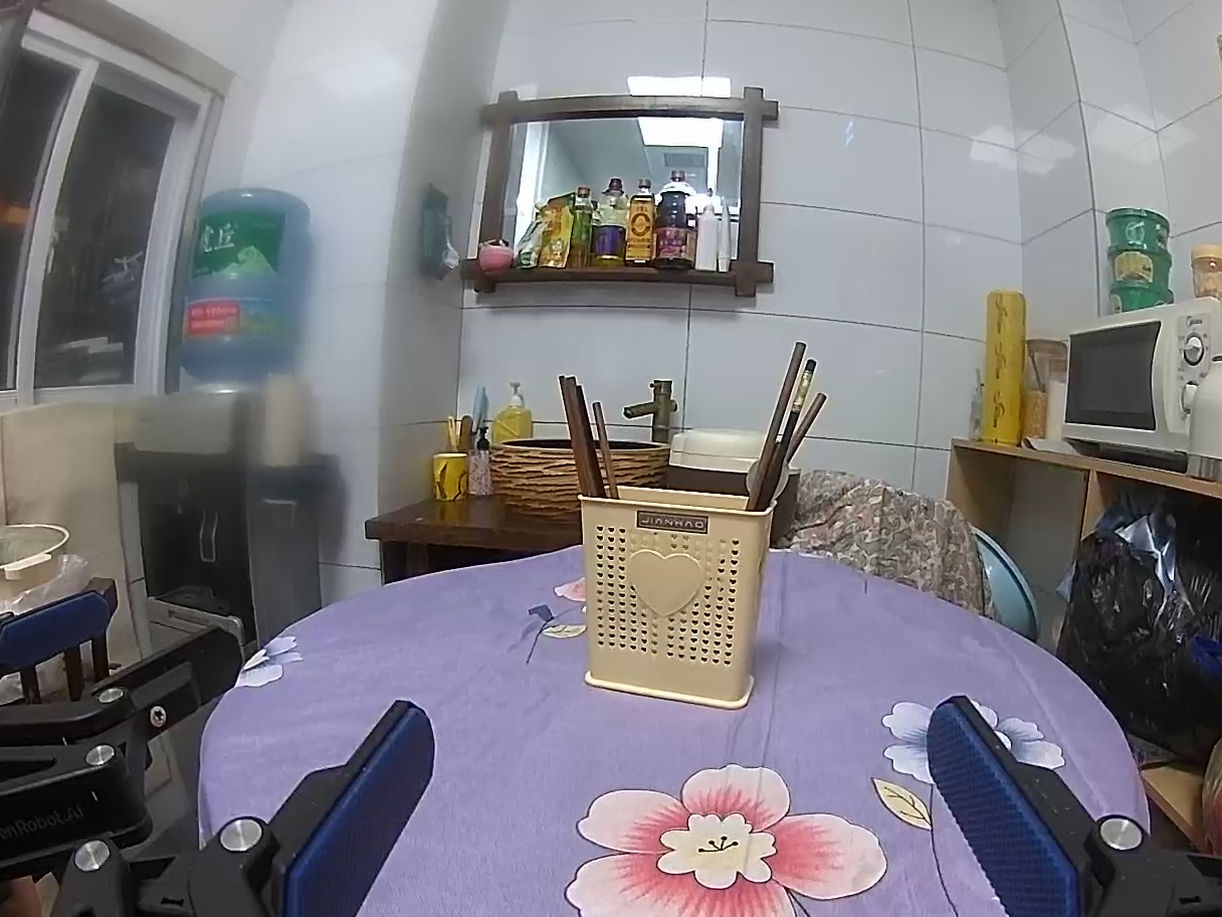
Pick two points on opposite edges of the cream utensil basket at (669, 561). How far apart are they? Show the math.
Physical size ≈ 13.2 cm
Opposite edges: (586, 585), (759, 605)
Apparent size = √((759 − 586)² + (605 − 585)²) = 174 px
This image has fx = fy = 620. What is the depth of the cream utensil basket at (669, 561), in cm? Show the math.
Depth = focal length × physical size ÷ apparent size = 620 × 13.2 ÷ 174 = 47.0 cm
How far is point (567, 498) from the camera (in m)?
1.115
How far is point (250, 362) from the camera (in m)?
0.945
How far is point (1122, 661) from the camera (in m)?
0.665
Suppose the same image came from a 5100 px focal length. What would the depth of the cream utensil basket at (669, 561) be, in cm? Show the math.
Depth = focal length × physical size ÷ apparent size = 5100 × 13.2 ÷ 174 = 386.9 cm
